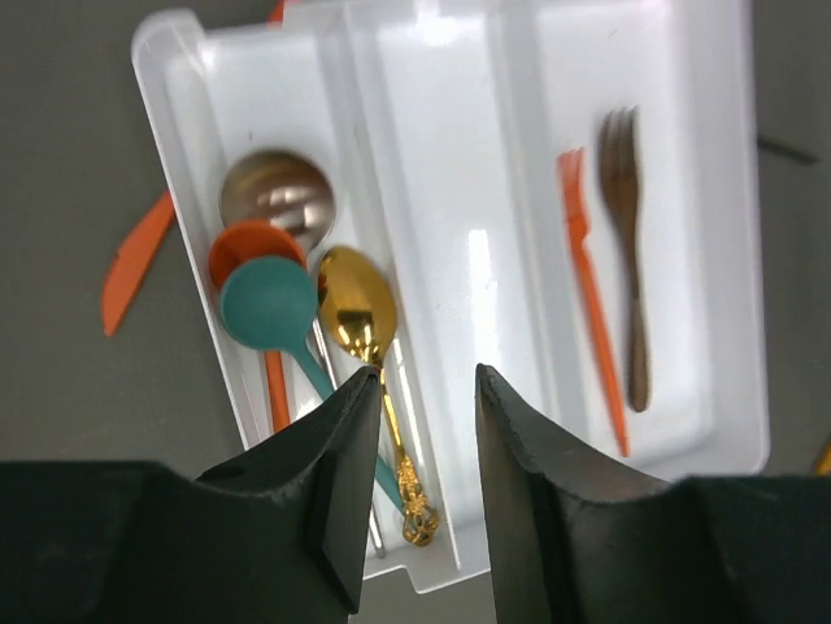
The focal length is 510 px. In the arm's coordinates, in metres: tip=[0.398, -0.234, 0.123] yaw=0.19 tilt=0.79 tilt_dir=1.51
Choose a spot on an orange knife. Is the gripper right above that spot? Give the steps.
Orange knife: at (573, 159)
Going straight down, the gripper lands at: (378, 331)
Gap right in the image ≈ 0.102 m
Gap up in the image ≈ 0.083 m
Image right, in the arm's axes = (cos(yaw), sin(yaw)) = (cos(0.19), sin(0.19)) = (0.982, 0.189)
Image up, in the arm's axes = (-sin(yaw), cos(yaw)) = (-0.189, 0.982)
Move = gap right × image right + gap up × image up = 0.102 × (0.982, 0.189) + 0.083 × (-0.189, 0.982) = (0.084, 0.101) m
New position = tip + move = (0.398, -0.234) + (0.084, 0.101) = (0.482, -0.133) m
Length of the move = √(0.084² + 0.101²) = 0.131 m
Lined up (within 0.02 m)? 0.131 ≥ 0.02, so no
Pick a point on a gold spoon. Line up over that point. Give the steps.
Gold spoon: at (353, 293)
Going straight down, the gripper lands at: (378, 331)
Gap right in the image ≈ -0.011 m
Gap up in the image ≈ 0.018 m
Image right, in the arm's axes = (cos(yaw), sin(yaw)) = (cos(0.19), sin(0.19)) = (0.982, 0.189)
Image up, in the arm's axes = (-sin(yaw), cos(yaw)) = (-0.189, 0.982)
Move = gap right × image right + gap up × image up = -0.011 × (0.982, 0.189) + 0.018 × (-0.189, 0.982) = (-0.014, 0.016) m
New position = tip + move = (0.398, -0.234) + (-0.014, 0.016) = (0.384, -0.218) m
Length of the move = √((-0.014)² + 0.016²) = 0.021 m
Lined up before the move (within 0.02 m)? 0.021 ≥ 0.02, so no
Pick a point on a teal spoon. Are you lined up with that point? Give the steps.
Teal spoon: at (269, 295)
Going straight down, the gripper lands at: (378, 331)
Gap right in the image ≈ -0.048 m
Gap up in the image ≈ 0.019 m
Image right, in the arm's axes = (cos(yaw), sin(yaw)) = (cos(0.19), sin(0.19)) = (0.982, 0.189)
Image up, in the arm's axes = (-sin(yaw), cos(yaw)) = (-0.189, 0.982)
Move = gap right × image right + gap up × image up = -0.048 × (0.982, 0.189) + 0.019 × (-0.189, 0.982) = (-0.051, 0.010) m
New position = tip + move = (0.398, -0.234) + (-0.051, 0.010) = (0.347, -0.224) m
Length of the move = √((-0.051)² + 0.010²) = 0.052 m
Lined up (within 0.02 m)? 0.052 ≥ 0.02, so no
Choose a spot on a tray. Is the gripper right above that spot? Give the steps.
Tray: at (436, 109)
Going straight down, the gripper lands at: (378, 331)
Gap right in the image ≈ 0.031 m
Gap up in the image ≈ 0.105 m
Image right, in the arm's axes = (cos(yaw), sin(yaw)) = (cos(0.19), sin(0.19)) = (0.982, 0.189)
Image up, in the arm's axes = (-sin(yaw), cos(yaw)) = (-0.189, 0.982)
Move = gap right × image right + gap up × image up = 0.031 × (0.982, 0.189) + 0.105 × (-0.189, 0.982) = (0.011, 0.109) m
New position = tip + move = (0.398, -0.234) + (0.011, 0.109) = (0.409, -0.125) m
Length of the move = √(0.011² + 0.109²) = 0.110 m
Lined up (within 0.02 m)? 0.110 ≥ 0.02, so no
